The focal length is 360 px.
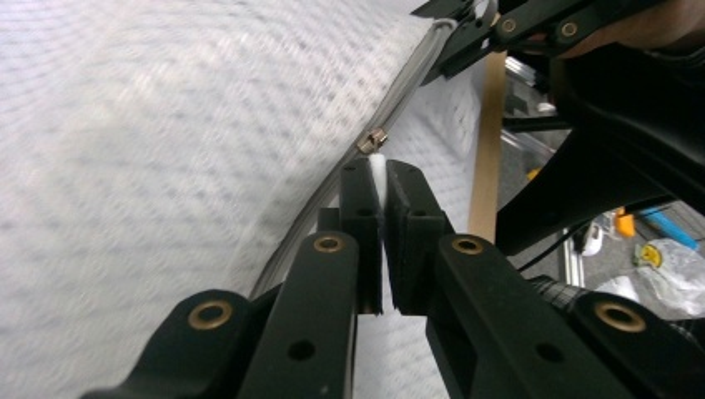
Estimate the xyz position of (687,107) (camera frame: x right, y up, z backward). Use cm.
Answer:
(23.5, 6.5, -25.1)

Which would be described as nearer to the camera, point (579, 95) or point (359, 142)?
point (359, 142)

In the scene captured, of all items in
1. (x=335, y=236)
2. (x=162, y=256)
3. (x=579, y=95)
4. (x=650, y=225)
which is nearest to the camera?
(x=335, y=236)

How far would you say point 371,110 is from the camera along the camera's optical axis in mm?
161

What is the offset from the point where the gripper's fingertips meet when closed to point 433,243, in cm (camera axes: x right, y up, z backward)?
(0.8, -0.8, 2.9)

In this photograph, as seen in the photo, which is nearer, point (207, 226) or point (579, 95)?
point (207, 226)

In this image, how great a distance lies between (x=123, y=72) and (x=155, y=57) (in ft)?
0.044

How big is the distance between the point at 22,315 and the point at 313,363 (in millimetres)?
103

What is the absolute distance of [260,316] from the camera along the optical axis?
66mm

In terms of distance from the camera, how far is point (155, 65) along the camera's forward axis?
14.1 centimetres

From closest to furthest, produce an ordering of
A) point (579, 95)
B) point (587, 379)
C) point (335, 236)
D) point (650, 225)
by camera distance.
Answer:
1. point (587, 379)
2. point (335, 236)
3. point (579, 95)
4. point (650, 225)

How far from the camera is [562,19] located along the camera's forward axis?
16.6cm

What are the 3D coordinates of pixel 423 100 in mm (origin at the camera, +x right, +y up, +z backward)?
(39, 56, -202)

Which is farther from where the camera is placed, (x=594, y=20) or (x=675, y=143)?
(x=675, y=143)

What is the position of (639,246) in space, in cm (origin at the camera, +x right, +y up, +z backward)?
(115.2, -18.9, -143.9)

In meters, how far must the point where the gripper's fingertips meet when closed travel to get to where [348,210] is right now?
0.025

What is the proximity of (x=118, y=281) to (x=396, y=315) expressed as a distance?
10.1 cm

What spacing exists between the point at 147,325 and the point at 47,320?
0.084 feet

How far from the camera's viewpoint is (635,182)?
0.304 metres

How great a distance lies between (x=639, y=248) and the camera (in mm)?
1432

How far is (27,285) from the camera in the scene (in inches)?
4.11

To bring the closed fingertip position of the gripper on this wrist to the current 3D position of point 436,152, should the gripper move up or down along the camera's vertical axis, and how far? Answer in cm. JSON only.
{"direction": "up", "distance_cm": 2.8}

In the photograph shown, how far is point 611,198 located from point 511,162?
106.8cm

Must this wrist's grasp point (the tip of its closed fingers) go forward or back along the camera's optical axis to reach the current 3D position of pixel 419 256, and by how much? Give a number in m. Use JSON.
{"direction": "back", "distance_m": 0.028}

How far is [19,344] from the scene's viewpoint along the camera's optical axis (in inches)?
3.89

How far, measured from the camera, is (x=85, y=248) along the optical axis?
0.114 m

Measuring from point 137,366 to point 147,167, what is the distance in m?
0.096
